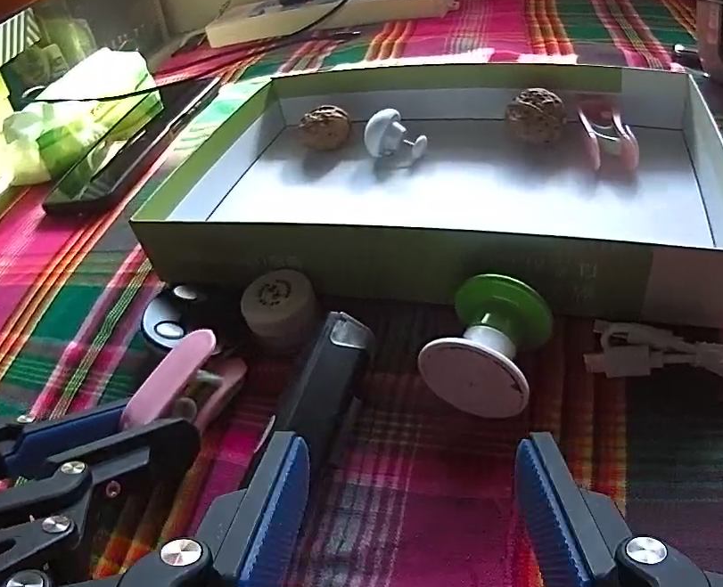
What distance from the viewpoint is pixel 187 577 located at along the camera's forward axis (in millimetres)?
72

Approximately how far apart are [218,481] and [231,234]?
3.55 inches

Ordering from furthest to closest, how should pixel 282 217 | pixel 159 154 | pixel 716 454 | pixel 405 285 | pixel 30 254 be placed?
pixel 159 154 > pixel 30 254 > pixel 282 217 > pixel 405 285 > pixel 716 454

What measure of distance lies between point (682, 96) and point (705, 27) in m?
0.085

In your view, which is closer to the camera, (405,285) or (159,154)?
(405,285)

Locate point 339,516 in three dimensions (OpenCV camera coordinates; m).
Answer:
(-0.007, 0.064, 0.149)

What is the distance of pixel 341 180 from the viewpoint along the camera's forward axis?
27.1 centimetres

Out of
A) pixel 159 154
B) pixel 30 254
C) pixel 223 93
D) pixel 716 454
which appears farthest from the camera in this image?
pixel 223 93

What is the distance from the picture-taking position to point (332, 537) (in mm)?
144

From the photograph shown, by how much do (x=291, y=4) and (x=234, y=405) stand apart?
46.2 cm

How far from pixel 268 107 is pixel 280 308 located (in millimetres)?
170

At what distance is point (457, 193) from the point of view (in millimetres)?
244

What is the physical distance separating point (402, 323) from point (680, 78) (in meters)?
0.191

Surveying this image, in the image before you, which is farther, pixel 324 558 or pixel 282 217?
pixel 282 217

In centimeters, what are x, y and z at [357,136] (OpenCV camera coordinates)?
(-0.3, -8.8, 29.9)

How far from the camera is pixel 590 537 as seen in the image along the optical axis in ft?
0.252

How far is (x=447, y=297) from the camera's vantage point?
0.189 metres

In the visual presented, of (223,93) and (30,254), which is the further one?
(223,93)

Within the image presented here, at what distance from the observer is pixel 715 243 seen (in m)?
0.186

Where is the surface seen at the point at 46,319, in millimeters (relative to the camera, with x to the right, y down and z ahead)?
(-164, 12, 252)

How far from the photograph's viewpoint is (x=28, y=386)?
0.722 ft

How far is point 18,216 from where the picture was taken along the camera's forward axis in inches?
13.98

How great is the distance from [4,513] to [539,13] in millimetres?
507
